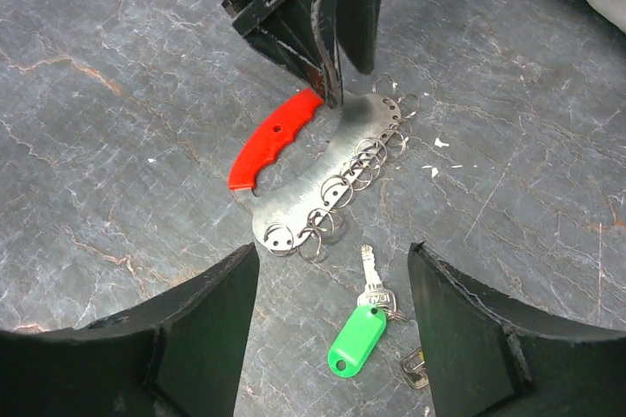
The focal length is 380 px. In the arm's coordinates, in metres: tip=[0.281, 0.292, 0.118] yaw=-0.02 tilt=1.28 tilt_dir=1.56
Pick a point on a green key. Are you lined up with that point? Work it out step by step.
Green key: at (362, 330)
Spot straight below the gripper: (343, 297)
Error right in the picture ≈ 0.012 m
Error up in the picture ≈ -0.022 m
Picture right, in the arm's axes = (cos(yaw), sin(yaw)) = (cos(-0.02), sin(-0.02)) = (1.000, -0.020)
Picture up, in the arm's axes = (-sin(yaw), cos(yaw)) = (0.020, 1.000)
Move = error right · picture right + error up · picture up = 0.012 · (1.000, -0.020) + (-0.022) · (0.020, 1.000) = (0.012, -0.022) m
New position = tip + move = (0.281, 0.292) + (0.012, -0.022) = (0.293, 0.270) m
Length of the move = √(0.012² + (-0.022)²) = 0.025 m
Lined up (within 0.02 m)? 0.025 ≥ 0.02, so no
